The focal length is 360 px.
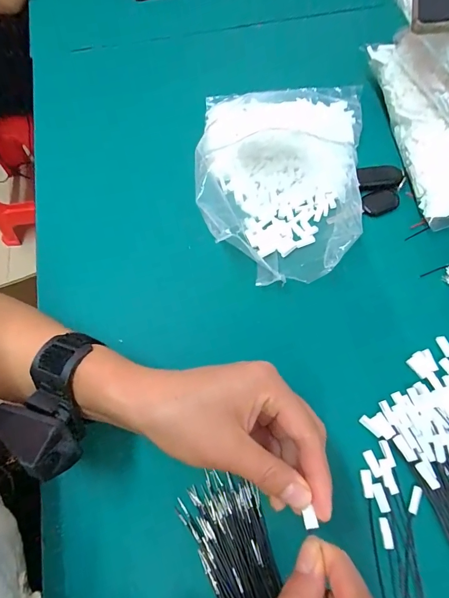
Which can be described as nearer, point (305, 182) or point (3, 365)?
point (3, 365)

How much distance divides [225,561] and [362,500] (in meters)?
0.112

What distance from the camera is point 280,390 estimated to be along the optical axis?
0.211 metres

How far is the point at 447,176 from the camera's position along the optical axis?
1.182 feet

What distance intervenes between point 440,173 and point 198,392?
1.106ft

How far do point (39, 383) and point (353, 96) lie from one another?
44.8 centimetres

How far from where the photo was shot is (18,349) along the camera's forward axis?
0.841 feet

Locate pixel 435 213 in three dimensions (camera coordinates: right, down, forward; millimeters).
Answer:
(215, -87, 362)

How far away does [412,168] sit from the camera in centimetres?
38.4

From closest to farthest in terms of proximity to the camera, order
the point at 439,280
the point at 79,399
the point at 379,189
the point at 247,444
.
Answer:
the point at 247,444 → the point at 79,399 → the point at 439,280 → the point at 379,189

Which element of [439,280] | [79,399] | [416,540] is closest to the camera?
[79,399]

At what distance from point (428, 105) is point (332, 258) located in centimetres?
21.7

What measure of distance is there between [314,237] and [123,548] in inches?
12.38

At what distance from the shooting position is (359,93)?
42.2cm

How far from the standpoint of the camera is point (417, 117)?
1.277 feet

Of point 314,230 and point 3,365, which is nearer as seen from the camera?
point 3,365

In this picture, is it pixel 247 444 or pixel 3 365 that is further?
pixel 3 365

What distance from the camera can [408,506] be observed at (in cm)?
27.0

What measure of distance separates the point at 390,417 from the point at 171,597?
0.213 m

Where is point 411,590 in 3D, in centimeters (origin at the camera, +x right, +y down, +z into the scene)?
(13.3, 20.7, 25.2)

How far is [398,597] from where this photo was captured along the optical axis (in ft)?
0.826

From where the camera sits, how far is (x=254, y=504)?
10.64 inches

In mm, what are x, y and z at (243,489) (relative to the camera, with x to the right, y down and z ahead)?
(14, 148, 275)
